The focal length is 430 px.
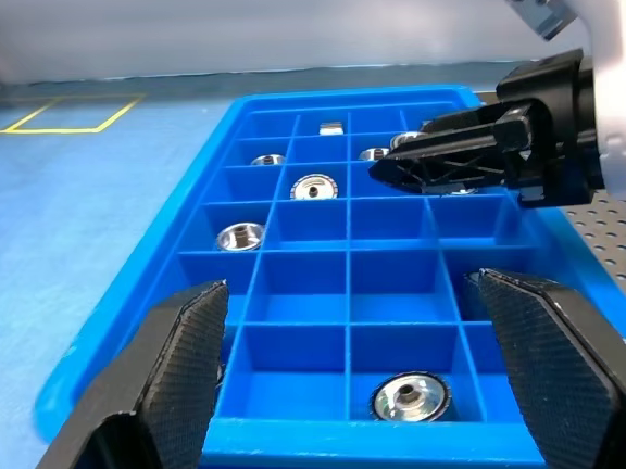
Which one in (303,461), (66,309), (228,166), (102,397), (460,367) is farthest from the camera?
(228,166)

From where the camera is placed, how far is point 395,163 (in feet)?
0.763

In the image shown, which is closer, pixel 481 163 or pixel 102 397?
pixel 102 397

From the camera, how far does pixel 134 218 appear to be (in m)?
0.417

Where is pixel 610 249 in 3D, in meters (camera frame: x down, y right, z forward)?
(0.011, 0.219, 0.311)

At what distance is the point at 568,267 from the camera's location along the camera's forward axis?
0.206 meters

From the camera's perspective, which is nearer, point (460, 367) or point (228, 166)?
point (460, 367)

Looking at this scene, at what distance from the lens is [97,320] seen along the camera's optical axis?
200 mm

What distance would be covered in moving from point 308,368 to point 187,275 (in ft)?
0.333

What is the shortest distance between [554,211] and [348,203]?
0.130 meters

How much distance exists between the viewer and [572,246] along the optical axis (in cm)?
21.4

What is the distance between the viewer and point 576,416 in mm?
68

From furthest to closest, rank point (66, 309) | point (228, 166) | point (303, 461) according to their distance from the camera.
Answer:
point (228, 166)
point (66, 309)
point (303, 461)

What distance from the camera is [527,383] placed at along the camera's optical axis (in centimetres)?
8.4

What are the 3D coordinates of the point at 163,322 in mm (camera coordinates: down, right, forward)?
(16, -27, 77)

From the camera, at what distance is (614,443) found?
2.44 inches

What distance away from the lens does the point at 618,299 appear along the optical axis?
183 millimetres

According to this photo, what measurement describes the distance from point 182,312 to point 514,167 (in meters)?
0.163

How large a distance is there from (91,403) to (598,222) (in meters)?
0.383

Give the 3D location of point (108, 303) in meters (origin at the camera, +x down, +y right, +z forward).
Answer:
(0.034, -0.101, 0.210)

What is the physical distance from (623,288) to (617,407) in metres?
0.271

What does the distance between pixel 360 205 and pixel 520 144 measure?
5.71 inches

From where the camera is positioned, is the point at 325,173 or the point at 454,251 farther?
the point at 325,173
